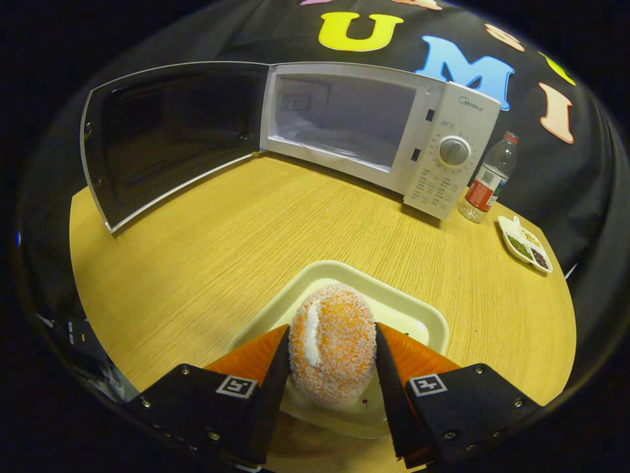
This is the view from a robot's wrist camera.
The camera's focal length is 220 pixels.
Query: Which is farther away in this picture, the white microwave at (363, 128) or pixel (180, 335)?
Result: the white microwave at (363, 128)
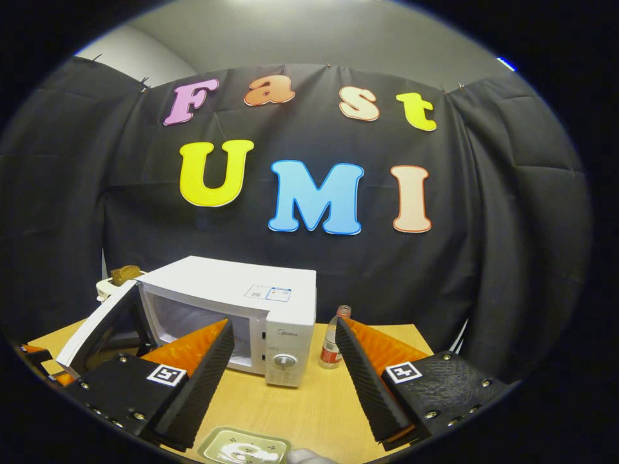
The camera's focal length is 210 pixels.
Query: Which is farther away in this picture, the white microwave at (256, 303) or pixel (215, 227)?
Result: pixel (215, 227)
